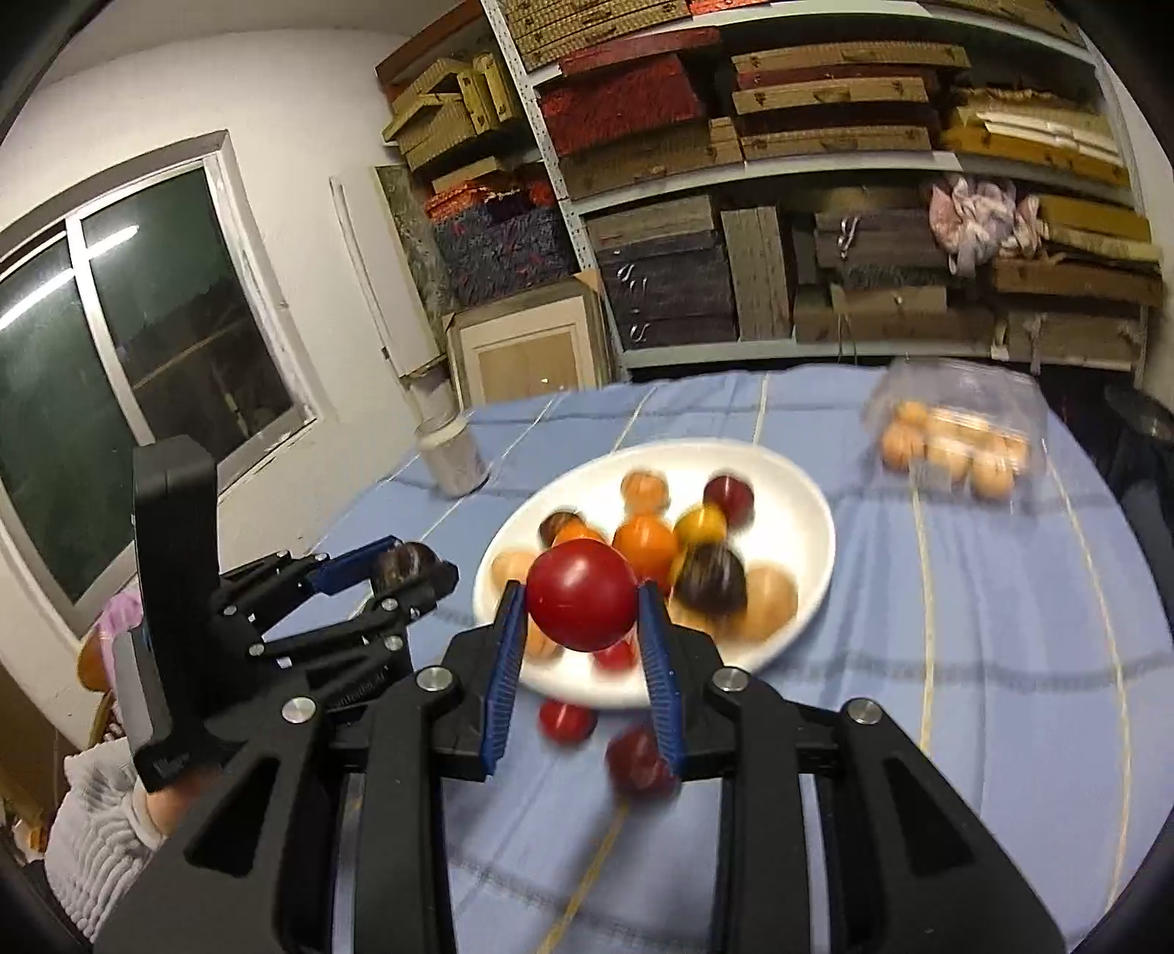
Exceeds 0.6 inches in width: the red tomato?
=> yes
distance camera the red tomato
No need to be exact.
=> Maybe 4 inches.
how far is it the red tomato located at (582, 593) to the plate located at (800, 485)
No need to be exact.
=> About 10 inches apart.
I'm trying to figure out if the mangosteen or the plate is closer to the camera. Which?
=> The mangosteen, I think.
